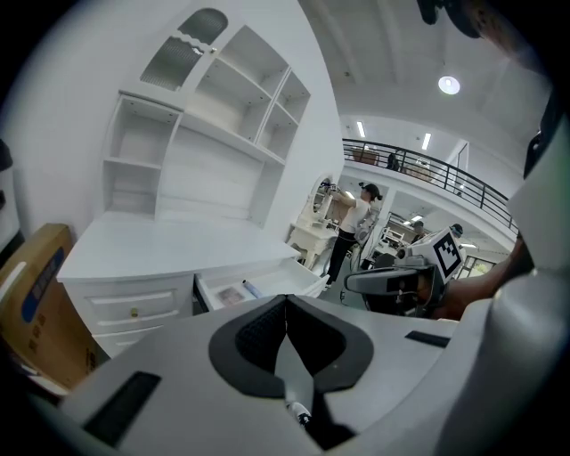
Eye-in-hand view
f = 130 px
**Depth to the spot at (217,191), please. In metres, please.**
0.884m

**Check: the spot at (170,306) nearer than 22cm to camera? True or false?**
false

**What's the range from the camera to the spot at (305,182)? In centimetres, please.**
158.9cm

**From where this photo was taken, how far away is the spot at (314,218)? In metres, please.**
2.035m

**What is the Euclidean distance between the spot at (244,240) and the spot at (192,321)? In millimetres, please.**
662mm

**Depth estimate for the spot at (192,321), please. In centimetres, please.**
5.7cm

